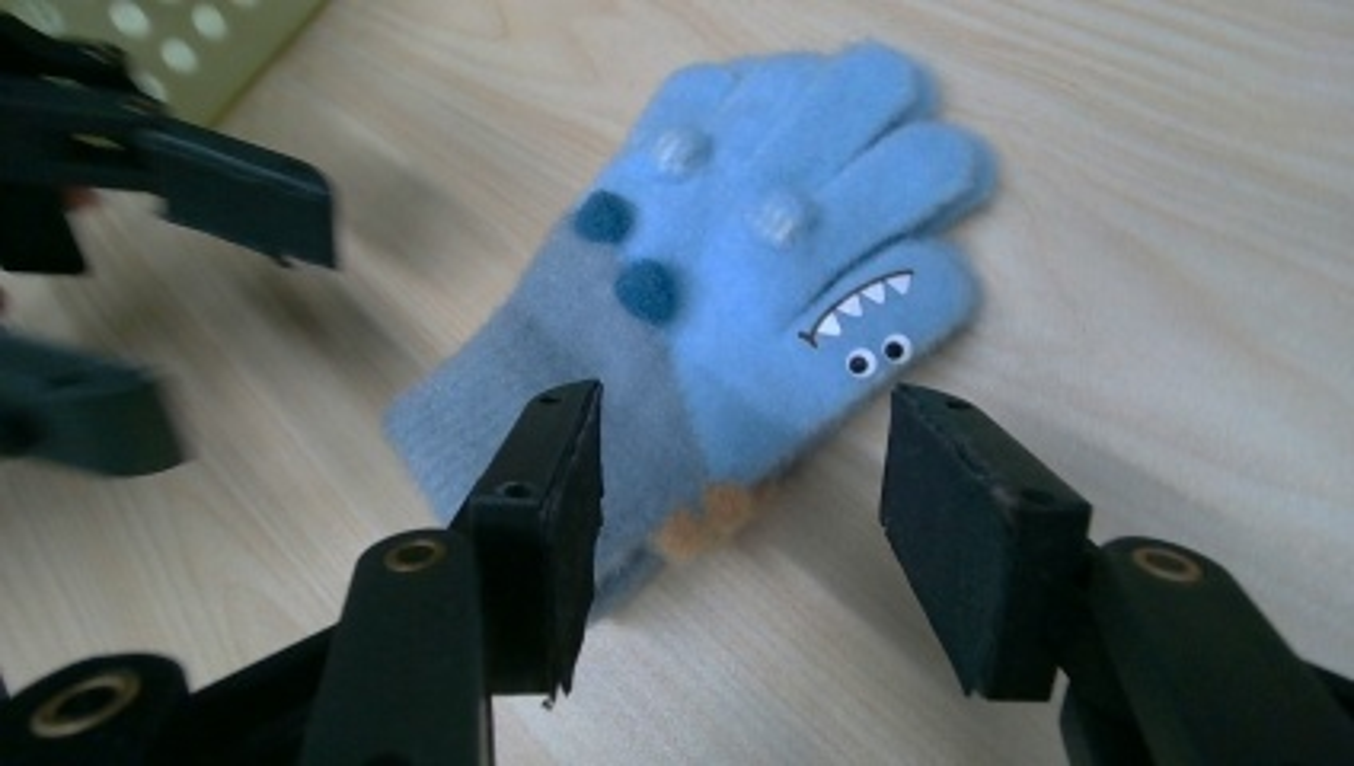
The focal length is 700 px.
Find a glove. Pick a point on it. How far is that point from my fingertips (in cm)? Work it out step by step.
Where the fingertips would meet: pixel (730, 423), depth ≈ 11.2 cm
Glove: pixel (745, 282), depth ≈ 14.2 cm
Ahead = object depth − fingertip depth = 14.2 − 11.2 = 3.0 cm
Right of the fingertips ≈ 0.5 cm
Down from the fingertips ≈ -2.7 cm
Straight-line distance = √(ahead² + right² + down²) = √(3.0² + 0.5² + (-2.7)²) = 4.1 cm
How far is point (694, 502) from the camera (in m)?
0.13
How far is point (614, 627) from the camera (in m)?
0.14
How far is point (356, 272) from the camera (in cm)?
20.2
